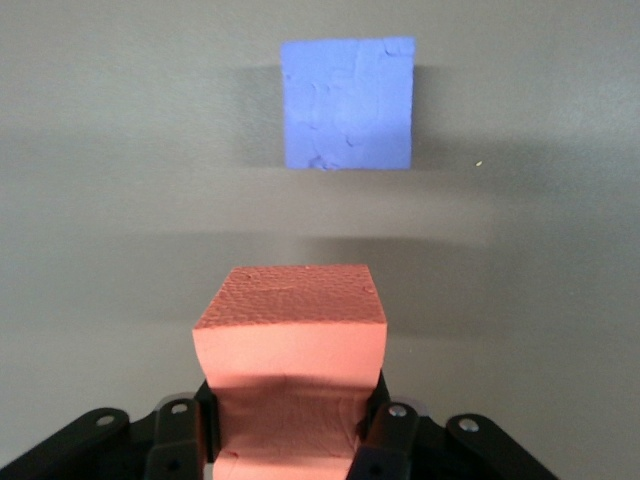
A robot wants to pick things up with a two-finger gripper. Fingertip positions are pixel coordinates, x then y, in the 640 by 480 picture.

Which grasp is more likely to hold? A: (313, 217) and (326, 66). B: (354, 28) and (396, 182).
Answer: B

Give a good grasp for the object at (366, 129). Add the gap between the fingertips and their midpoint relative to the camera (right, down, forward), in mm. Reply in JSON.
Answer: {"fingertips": [[273, 112], [425, 111]], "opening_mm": 83, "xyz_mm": [14, -72, 210]}

